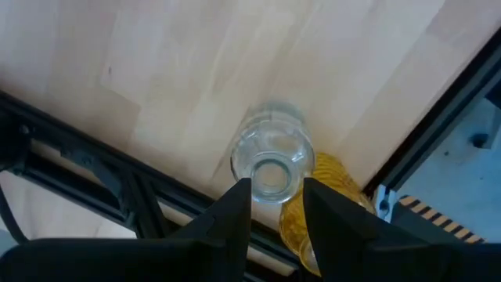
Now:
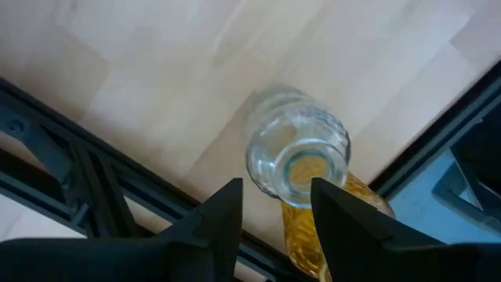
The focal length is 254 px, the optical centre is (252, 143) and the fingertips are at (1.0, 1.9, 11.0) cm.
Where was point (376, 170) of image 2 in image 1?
[374, 166]
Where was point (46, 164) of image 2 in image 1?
[106, 185]
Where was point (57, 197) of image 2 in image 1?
[117, 207]
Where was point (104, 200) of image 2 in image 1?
[145, 210]
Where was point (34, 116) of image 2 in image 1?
[97, 153]
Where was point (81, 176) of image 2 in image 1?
[129, 193]
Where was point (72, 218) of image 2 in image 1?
[125, 221]
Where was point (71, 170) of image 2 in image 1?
[122, 189]
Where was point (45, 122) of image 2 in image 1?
[103, 156]
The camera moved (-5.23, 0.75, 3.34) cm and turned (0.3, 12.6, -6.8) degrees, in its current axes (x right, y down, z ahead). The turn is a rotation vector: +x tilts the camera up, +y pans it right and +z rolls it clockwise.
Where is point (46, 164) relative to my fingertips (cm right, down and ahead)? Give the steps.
In image 1: (106, 185)
Lens distortion: small
Without the rotation = (106, 185) rotated by (-0.3, -12.6, 6.8) degrees = (14, 170)
Parallax in x = 14 - 46 = -32 px
Pixels from centre = 14 - 252 = -238 px
Depth = (focal length * move right - pixels from centre * move ahead) / parallax = (254 * (-5.23) - (-238) * 3.34) / (-32) = (-1328.42 - (-794.92)) / (-32) = -533.5 / (-32) = 16.7 cm
Right of the camera ≈ -13.7 cm
Down from the camera ≈ 1.4 cm
From the fingertips = (right, down, depth) - fingertips = (-13.7, 1.4, 16.7) - (1.0, 1.9, 11.0) = (-14.7, -0.5, 5.7) cm
Between the fingers? no
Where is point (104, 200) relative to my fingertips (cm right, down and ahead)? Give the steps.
In image 1: (145, 210)
Lens distortion: small
Without the rotation = (145, 210) rotated by (-0.3, -12.6, 6.8) degrees = (62, 202)
Parallax in x = 62 - 104 = -42 px
Pixels from centre = 62 - 252 = -190 px
Depth = (focal length * move right - pixels from centre * move ahead) / parallax = (254 * (-5.23) - (-190) * 3.34) / (-42) = (-1328.42 - (-634.6)) / (-42) = -693.82 / (-42) = 16.5 cm
Right of the camera = (x - centre x) * depth / focal length = (104 - 252) * 16.5 / 254 = -9.6 cm
Down from the camera = (y - centre y) * depth / focal length = (200 - 143) * 16.5 / 254 = 3.7 cm
From the fingertips = (right, down, depth) - fingertips = (-9.6, 3.7, 16.5) - (1.0, 1.9, 11.0) = (-10.6, 1.8, 5.5) cm
Between the fingers? no
